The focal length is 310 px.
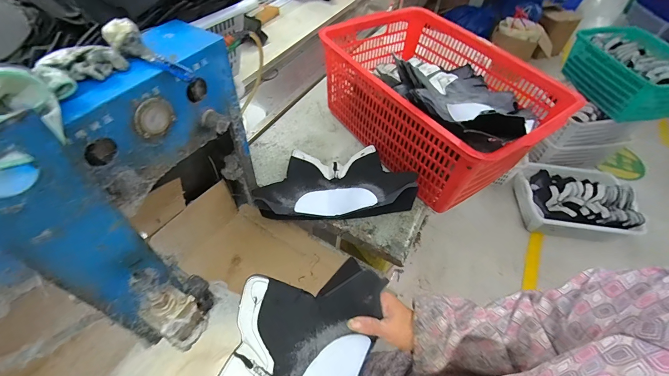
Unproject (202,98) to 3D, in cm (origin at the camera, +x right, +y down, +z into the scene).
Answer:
(-21.7, -14.8, 50.8)

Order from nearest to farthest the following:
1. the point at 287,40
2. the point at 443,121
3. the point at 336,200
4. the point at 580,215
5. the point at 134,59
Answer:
the point at 134,59 → the point at 443,121 → the point at 336,200 → the point at 287,40 → the point at 580,215

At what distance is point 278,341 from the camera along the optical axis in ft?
1.372

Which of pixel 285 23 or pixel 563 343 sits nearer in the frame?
pixel 563 343

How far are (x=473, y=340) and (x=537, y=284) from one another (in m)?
1.269

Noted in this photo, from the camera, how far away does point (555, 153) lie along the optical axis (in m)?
1.694

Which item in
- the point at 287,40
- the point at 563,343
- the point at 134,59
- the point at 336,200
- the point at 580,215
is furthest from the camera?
the point at 580,215

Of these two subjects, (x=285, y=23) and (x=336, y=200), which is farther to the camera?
(x=285, y=23)

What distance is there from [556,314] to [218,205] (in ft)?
2.174

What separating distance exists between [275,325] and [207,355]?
26.9cm

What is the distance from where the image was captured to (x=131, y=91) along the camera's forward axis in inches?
15.62

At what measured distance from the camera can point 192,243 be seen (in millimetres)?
674

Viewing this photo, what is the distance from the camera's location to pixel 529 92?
78.8 centimetres

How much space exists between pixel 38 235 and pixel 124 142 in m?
0.269

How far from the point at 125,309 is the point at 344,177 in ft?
1.811

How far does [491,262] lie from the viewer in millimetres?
1446

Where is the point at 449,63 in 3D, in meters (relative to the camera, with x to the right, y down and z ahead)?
(0.353, -0.382, 0.944)

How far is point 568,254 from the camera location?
1482 millimetres

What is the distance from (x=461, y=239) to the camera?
1.522m

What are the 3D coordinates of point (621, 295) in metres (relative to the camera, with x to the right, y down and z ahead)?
(0.259, 0.097, 0.277)

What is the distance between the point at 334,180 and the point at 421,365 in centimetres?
47.7

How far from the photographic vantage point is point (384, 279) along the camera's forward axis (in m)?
0.403

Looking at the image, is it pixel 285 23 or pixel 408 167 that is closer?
pixel 408 167
